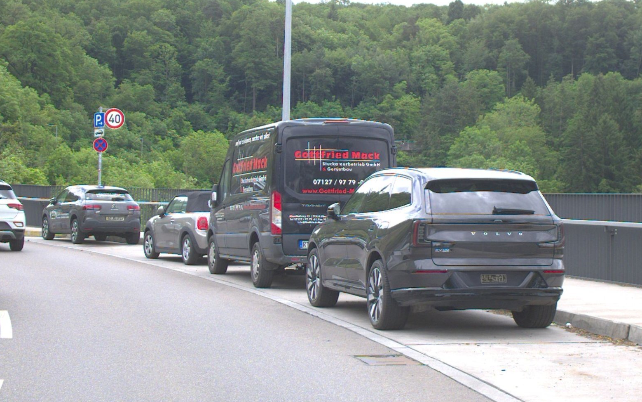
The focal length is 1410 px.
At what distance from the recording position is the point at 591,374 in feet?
39.2

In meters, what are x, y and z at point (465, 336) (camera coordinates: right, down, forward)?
(1.52, 1.41, 14.86)

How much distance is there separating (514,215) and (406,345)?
174 centimetres

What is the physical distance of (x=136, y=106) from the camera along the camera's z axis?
133ft

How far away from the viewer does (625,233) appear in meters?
20.7

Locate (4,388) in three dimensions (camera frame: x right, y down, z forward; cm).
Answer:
(-239, 141, 1063)

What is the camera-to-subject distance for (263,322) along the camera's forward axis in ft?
52.6

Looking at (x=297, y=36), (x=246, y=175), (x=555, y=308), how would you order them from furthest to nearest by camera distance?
(x=297, y=36) > (x=246, y=175) > (x=555, y=308)

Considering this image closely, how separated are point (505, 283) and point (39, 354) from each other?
4.73 m

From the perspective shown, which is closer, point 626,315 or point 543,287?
point 543,287

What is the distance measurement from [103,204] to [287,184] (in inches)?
624

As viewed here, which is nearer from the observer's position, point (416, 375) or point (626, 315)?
point (416, 375)

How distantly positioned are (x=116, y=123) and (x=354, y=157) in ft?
68.7

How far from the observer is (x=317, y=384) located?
1119 centimetres

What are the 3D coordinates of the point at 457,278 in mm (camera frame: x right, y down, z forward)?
(1372, 771, 14203)

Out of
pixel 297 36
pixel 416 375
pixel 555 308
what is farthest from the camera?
pixel 297 36

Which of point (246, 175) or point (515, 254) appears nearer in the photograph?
point (515, 254)

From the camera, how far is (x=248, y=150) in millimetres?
22755

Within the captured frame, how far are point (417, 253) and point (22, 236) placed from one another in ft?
57.8

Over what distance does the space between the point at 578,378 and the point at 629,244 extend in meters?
9.45

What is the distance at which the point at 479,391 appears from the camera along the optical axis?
10867 mm

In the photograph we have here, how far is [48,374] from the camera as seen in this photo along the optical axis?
11.4 metres

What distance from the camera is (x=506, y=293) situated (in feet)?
46.9
